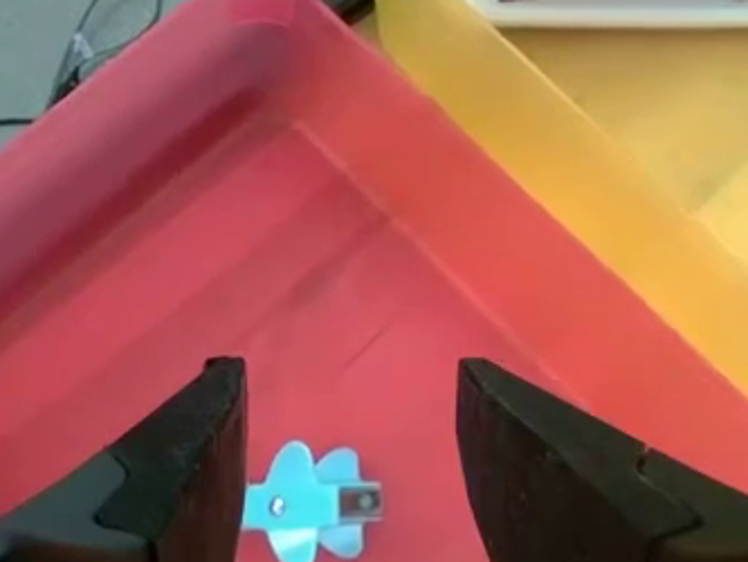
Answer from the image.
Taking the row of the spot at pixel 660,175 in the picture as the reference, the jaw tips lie below it.
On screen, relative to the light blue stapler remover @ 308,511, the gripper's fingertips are higher.
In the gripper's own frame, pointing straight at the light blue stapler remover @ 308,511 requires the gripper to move down.
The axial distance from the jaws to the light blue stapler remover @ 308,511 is 0.081 metres.
